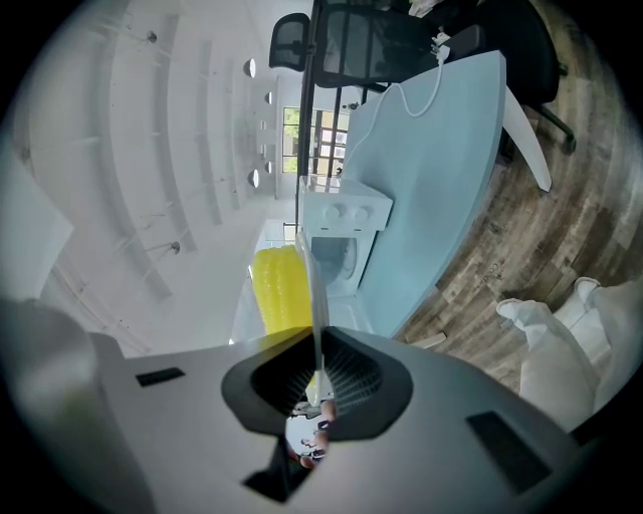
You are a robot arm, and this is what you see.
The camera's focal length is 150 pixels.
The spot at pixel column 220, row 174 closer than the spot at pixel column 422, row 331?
No.
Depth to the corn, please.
~10.8 cm.
